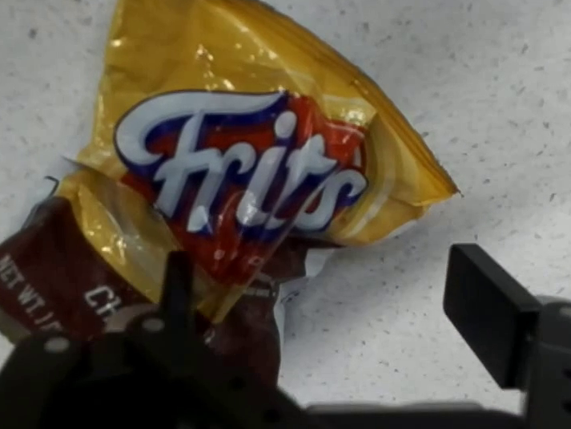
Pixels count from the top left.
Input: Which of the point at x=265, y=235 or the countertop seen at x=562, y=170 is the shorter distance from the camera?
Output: The point at x=265, y=235.
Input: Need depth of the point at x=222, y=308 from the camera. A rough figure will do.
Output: Around 16 centimetres.
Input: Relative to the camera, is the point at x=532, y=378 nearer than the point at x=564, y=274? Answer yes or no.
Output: Yes.
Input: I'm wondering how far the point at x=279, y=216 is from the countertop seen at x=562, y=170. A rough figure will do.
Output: Around 11 centimetres.
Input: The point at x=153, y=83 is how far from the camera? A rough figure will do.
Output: Around 14 centimetres.
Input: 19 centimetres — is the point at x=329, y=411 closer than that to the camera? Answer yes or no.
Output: Yes.
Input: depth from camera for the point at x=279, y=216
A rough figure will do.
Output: Around 15 centimetres.
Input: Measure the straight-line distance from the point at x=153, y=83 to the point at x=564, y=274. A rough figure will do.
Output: Around 18 centimetres.
